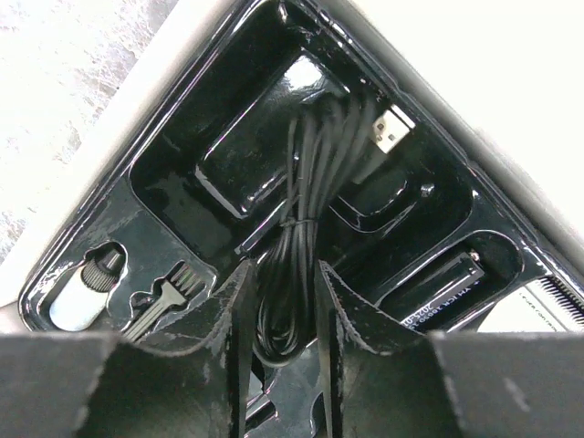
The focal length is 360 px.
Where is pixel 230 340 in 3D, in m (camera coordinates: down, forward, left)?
(0.026, 0.077, 0.013)

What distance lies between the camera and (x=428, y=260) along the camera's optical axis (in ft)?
0.42

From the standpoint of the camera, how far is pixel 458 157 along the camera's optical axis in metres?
0.12

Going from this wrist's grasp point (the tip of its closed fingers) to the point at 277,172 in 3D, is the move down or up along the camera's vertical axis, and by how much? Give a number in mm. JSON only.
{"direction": "up", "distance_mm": 44}

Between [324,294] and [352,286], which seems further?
[352,286]

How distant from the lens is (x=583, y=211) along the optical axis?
0.512ft

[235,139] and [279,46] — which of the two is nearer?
[279,46]

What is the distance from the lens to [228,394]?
7.1 cm

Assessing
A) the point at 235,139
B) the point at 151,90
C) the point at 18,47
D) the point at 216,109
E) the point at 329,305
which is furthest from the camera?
the point at 18,47

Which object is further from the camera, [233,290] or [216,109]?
[216,109]

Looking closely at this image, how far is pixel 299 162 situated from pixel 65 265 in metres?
0.12

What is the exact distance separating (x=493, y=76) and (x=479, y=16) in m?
0.03

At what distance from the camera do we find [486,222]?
0.12m

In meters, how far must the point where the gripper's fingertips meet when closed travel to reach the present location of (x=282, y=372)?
0.04

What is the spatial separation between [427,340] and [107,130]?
0.442ft

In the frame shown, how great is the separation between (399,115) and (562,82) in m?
0.08

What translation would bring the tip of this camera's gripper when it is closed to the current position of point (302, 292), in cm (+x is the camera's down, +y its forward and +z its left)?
(0.8, -0.8, -0.7)

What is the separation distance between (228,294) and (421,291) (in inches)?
2.80

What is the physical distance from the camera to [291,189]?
13.9cm

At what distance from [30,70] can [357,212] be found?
0.660 feet

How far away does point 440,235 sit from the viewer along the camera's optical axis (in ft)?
0.42

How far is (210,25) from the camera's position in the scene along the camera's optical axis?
0.383 ft

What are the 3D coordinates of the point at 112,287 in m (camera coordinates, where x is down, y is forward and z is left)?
(0.031, 0.160, 0.080)

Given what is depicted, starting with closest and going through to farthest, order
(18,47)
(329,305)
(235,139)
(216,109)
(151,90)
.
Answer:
(329,305), (151,90), (216,109), (235,139), (18,47)

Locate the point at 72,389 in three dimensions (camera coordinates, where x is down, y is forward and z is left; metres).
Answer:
(0.015, 0.031, 0.019)

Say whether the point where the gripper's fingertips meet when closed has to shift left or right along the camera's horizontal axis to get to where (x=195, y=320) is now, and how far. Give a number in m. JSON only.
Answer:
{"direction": "left", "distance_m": 0.021}

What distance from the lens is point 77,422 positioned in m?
0.03
